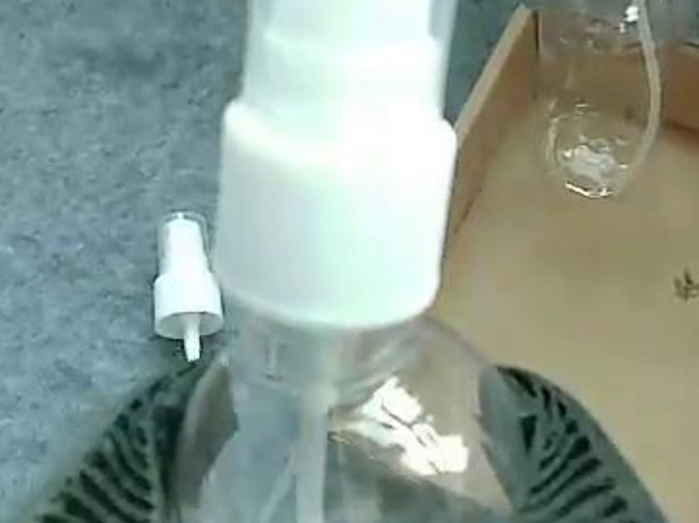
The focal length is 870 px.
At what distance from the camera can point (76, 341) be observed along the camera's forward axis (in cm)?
31.0

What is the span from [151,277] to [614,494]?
0.241 m

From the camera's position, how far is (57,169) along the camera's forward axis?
1.112 ft

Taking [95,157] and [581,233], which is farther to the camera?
[95,157]

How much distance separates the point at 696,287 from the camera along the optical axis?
0.278m

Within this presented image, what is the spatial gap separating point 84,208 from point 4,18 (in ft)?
0.339

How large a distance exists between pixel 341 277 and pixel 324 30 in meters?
0.023

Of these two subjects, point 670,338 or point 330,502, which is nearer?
point 330,502

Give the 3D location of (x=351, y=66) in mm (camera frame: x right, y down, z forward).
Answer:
(0, -18, 80)

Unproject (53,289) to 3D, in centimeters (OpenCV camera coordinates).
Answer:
(-10.6, 1.0, 31.9)

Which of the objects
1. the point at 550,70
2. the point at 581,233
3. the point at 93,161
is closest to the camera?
the point at 550,70

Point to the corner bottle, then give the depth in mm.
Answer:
[605,92], 257 mm

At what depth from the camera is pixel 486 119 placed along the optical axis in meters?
0.281

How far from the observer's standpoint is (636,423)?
0.266 meters

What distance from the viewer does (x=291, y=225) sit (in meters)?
0.083

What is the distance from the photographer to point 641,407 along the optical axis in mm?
267

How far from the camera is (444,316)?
288 millimetres

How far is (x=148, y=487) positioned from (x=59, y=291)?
0.772 feet
